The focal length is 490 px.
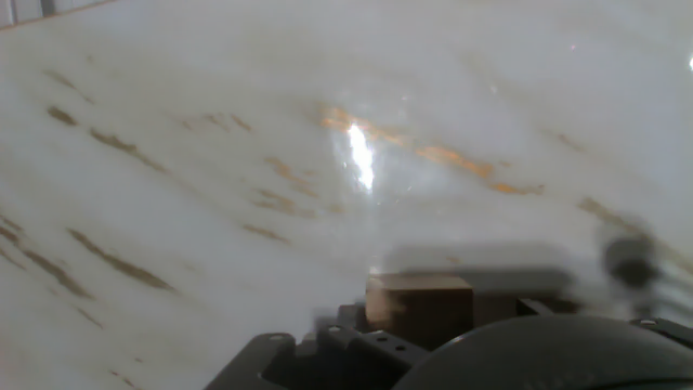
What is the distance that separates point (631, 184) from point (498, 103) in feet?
0.267

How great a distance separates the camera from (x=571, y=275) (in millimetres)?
262

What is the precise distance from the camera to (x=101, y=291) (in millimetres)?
284

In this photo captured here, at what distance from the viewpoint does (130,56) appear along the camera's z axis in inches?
11.20

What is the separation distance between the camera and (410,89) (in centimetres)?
27.0

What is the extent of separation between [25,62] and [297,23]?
164 mm

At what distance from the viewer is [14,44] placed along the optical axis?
291 mm

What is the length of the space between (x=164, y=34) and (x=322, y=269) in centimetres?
16.3

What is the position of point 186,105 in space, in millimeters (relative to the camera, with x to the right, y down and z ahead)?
(-95, -52, 281)

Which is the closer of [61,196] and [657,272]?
[657,272]

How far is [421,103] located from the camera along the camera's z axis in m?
0.270

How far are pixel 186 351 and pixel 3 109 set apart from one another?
179 millimetres

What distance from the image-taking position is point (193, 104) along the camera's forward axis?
0.281 m

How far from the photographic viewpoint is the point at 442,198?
0.268m

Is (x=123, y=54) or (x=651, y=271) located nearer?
(x=651, y=271)

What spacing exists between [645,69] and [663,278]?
11.0 centimetres

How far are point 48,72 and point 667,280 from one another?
0.365 m

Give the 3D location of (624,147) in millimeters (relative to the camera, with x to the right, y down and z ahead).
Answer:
(143, -26, 260)

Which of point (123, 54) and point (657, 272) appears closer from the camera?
point (657, 272)

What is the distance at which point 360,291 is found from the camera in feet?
0.891

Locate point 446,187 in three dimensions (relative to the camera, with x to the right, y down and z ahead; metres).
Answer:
(0.051, -0.005, 0.268)
